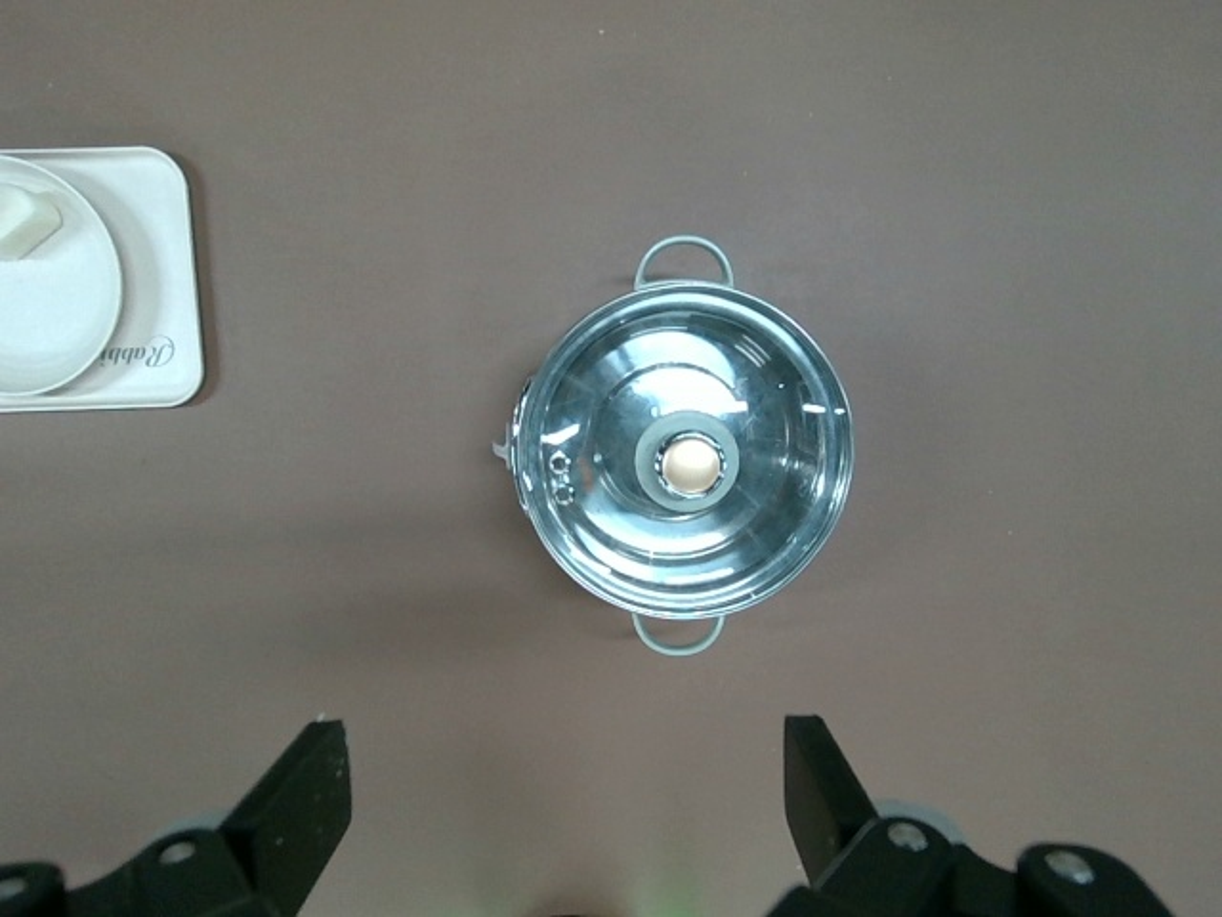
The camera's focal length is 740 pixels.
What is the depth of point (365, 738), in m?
0.688
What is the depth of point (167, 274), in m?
0.641
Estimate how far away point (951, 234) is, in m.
0.638
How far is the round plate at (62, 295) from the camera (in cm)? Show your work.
Physical size ≈ 17.7 cm
Opposite edges: (61, 180), (61, 386)
Apparent size = 386 - 180 = 206 px
Distance from the camera = focal length × physical size / apparent size = 740 × 17.7 / 206 = 63.6 cm
